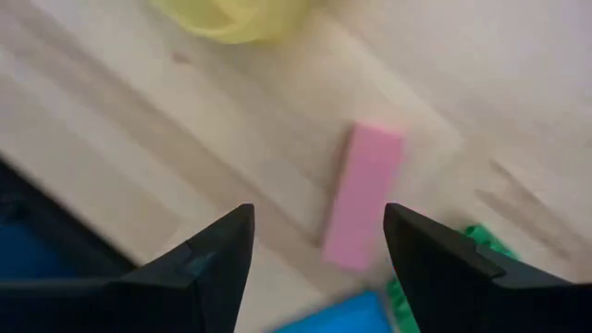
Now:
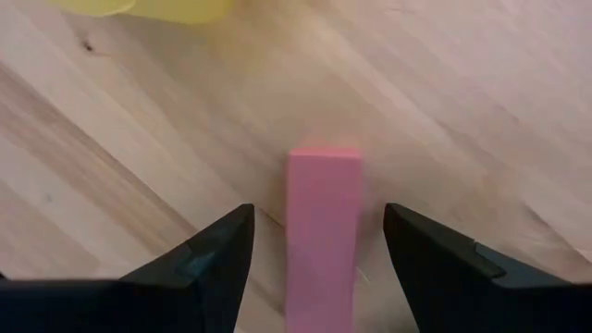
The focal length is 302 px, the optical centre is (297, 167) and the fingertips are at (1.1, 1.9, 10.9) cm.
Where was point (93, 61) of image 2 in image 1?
[181, 68]
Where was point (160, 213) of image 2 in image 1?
[233, 181]
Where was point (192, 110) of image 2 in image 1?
[260, 103]
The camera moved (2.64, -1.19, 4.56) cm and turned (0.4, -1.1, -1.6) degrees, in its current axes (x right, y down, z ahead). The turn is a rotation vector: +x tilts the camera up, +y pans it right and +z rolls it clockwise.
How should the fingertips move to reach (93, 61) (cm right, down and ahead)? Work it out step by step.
Same point in image 1: (181, 68)
Lens distortion: small
With the camera's turn undone = (181, 68) rotated by (-0.4, 1.1, 1.6) degrees = (191, 68)
Shift in x = 191 - 93 = 98 px
Pixels from centre = 191 - 297 = -106 px
Depth = (focal length * move right - pixels from centre * move ahead) / shift = (302 * 2.64 - (-106) * 4.56) / 98 = (797.28 - (-483.36)) / 98 = 1280.64 / 98 = 13.1 cm
Right of the camera ≈ -9.0 cm
Down from the camera ≈ -4.7 cm
Offset = (right, down, depth) - fingertips = (-9.0, -4.7, 13.1) - (1.1, 1.9, 10.9) = (-10.1, -6.6, 2.2) cm
Is that point where the fingertips would close? no
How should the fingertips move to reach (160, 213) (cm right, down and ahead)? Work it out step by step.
Same point in image 1: (233, 181)
Lens distortion: small
With the camera's turn undone = (233, 181) rotated by (-0.4, 1.1, 1.6) degrees = (239, 181)
Shift in x = 239 - 160 = 79 px
Pixels from centre = 239 - 297 = -58 px
Depth = (focal length * move right - pixels from centre * move ahead) / shift = (302 * 2.64 - (-58) * 4.56) / 79 = (797.28 - (-264.48)) / 79 = 1061.76 / 79 = 13.4 cm
Right of the camera = (x - centre x) * depth / focal length = (160 - 297) * 13.4 / 302 = -6.1 cm
Down from the camera = (y - centre y) * depth / focal length = (213 - 167) * 13.4 / 302 = 2.0 cm
Offset = (right, down, depth) - fingertips = (-6.1, 2.0, 13.4) - (1.1, 1.9, 10.9) = (-7.2, 0.1, 2.5) cm
Is that point where the fingertips would close? no
